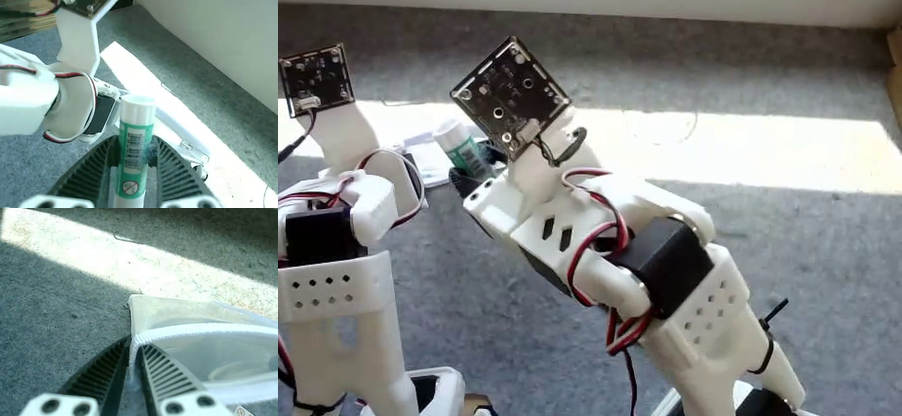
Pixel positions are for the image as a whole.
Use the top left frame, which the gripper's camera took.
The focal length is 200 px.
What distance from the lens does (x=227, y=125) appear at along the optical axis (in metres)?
0.43

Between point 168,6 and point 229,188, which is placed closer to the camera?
point 229,188

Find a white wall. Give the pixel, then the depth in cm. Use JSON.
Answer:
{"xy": [226, 39], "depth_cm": 47.4}

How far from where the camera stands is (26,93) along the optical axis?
0.327 feet

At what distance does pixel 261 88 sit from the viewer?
1.503 ft

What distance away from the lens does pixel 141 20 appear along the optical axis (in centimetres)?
65.0

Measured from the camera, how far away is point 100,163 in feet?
0.32

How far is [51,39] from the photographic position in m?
0.56

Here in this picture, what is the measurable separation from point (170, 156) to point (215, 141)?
12.85 inches

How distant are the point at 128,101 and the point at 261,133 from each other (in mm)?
411

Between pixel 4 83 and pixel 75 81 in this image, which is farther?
pixel 75 81

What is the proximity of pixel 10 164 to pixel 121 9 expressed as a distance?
1.881 ft

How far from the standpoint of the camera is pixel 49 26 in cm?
60.8

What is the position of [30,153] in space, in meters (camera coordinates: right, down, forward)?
(-0.206, 0.090, 0.358)

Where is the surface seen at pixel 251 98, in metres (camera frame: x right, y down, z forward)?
(0.263, -0.015, 0.479)

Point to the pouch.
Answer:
[182, 132]

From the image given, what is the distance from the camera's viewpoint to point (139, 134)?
0.11m

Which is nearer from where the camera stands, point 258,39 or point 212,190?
point 212,190

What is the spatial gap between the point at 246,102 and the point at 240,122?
0.205 feet
